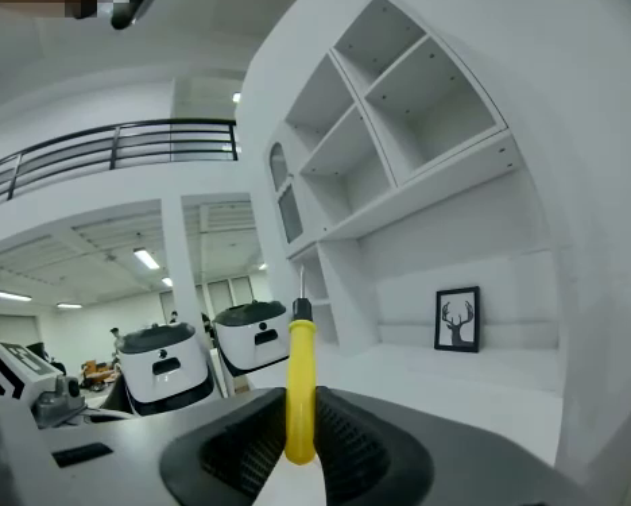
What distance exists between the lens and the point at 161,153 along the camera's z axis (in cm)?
215.9

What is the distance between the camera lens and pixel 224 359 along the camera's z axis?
122.1 cm

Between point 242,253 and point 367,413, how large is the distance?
14.753ft

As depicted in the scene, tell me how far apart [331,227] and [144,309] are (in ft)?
17.45

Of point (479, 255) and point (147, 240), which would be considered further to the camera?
point (147, 240)

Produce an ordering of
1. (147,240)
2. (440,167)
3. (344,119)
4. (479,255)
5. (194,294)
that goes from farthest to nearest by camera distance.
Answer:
(147,240), (194,294), (344,119), (479,255), (440,167)

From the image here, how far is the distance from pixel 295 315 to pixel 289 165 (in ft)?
3.24

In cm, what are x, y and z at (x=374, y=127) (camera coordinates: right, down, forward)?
(17.7, -37.9, 57.5)

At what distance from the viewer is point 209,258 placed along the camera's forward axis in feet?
13.08

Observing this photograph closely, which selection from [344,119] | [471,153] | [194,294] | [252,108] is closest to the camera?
[471,153]

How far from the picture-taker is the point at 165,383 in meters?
0.85

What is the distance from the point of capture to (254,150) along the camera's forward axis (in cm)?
218.9

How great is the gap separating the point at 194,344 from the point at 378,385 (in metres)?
1.17

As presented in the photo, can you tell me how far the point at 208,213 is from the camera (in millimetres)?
2788

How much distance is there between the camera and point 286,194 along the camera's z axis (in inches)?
41.50

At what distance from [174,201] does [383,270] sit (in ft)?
7.27

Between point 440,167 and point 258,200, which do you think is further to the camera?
point 258,200

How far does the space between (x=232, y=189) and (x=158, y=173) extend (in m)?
0.90

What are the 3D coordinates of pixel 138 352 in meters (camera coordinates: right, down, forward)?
(-1.017, 0.536, 0.832)

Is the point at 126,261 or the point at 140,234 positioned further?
the point at 126,261

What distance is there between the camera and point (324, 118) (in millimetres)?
1040

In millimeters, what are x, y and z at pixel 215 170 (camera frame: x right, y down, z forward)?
(-1218, -1054, 2333)

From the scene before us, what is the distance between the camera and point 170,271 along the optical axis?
5.681 feet
